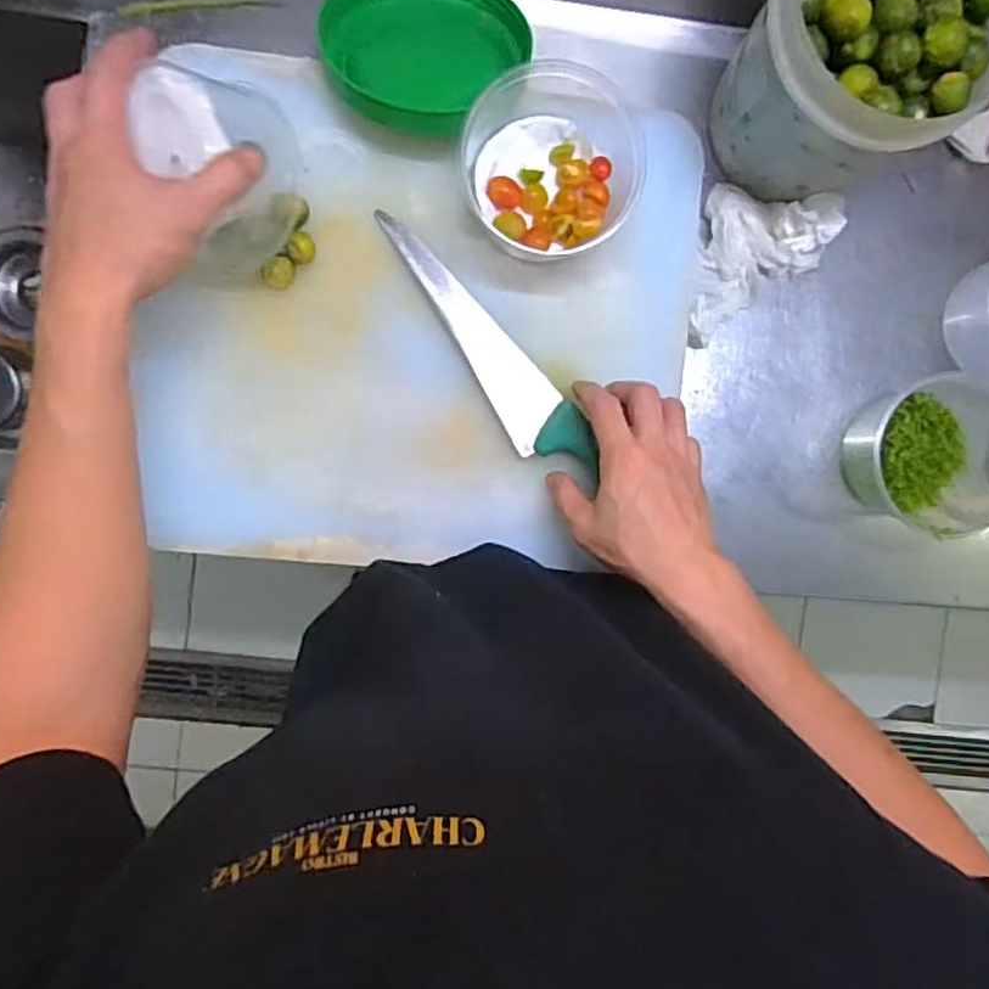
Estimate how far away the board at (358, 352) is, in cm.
50.1
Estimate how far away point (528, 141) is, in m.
0.450
